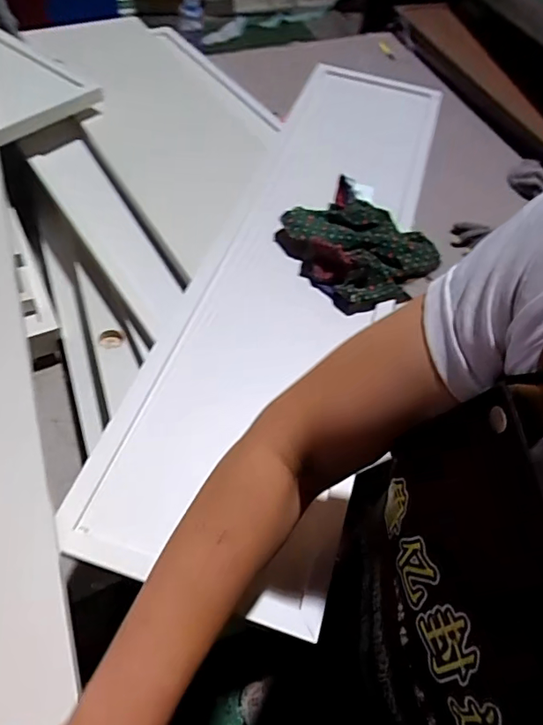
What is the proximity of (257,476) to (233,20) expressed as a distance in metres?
2.746

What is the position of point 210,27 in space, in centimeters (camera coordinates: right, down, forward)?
(-28.8, -157.5, 240.7)

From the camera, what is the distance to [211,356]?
597 mm

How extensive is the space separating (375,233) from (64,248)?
0.480 meters

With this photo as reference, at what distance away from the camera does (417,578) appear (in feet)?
0.975

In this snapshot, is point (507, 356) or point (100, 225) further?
point (100, 225)

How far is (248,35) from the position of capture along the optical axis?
97.63 inches

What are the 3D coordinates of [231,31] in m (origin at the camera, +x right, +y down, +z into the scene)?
(-0.194, -1.597, 2.467)

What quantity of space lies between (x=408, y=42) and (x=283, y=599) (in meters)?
1.458

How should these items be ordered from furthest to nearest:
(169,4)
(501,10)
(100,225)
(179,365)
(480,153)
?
(169,4)
(501,10)
(480,153)
(100,225)
(179,365)

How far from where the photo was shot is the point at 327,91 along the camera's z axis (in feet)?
3.119

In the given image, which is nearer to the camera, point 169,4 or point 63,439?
point 63,439

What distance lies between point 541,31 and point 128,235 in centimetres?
115.5

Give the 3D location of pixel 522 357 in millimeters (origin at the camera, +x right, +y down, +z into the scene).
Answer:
(131, -3, 267)

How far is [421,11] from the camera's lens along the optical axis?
1357 mm

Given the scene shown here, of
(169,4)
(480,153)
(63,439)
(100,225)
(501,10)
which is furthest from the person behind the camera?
(169,4)

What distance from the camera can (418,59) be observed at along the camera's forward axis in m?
1.351

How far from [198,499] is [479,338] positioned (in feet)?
0.735

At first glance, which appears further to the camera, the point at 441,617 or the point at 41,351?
the point at 41,351

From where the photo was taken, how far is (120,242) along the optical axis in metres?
0.780

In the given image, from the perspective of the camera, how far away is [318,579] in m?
0.435

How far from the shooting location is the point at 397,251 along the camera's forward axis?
63.7cm

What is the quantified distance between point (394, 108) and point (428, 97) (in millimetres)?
65
